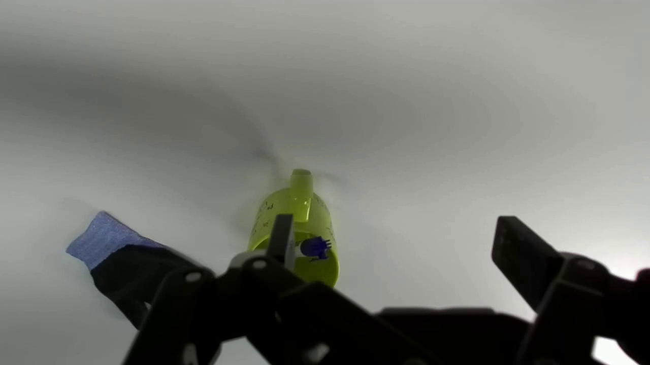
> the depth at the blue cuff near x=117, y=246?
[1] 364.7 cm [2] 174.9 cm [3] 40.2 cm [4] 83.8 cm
[3] 40.2 cm
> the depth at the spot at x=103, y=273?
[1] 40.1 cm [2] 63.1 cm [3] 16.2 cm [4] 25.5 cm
[1] 40.1 cm
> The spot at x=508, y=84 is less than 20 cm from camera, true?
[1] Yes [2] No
[2] No
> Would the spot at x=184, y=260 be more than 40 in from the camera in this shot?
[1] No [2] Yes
[1] No
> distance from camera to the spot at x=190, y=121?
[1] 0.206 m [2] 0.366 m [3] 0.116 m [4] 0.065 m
[2] 0.366 m
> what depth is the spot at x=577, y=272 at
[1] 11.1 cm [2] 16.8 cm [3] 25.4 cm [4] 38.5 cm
[1] 11.1 cm
